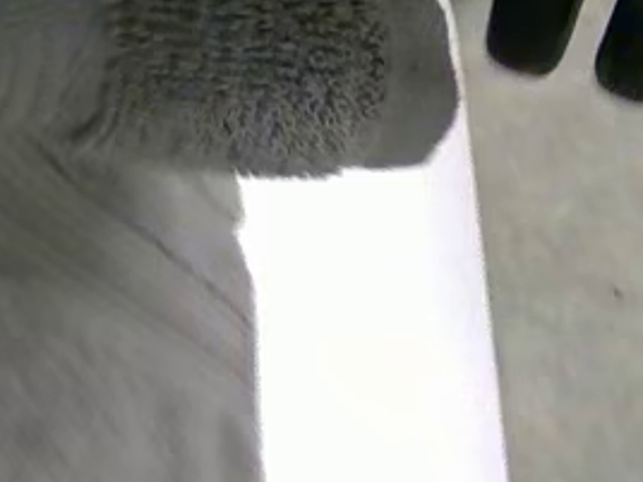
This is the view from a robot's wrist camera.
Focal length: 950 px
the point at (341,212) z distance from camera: 519 millimetres
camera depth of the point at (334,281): 481 millimetres
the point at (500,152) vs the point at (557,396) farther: The point at (500,152)
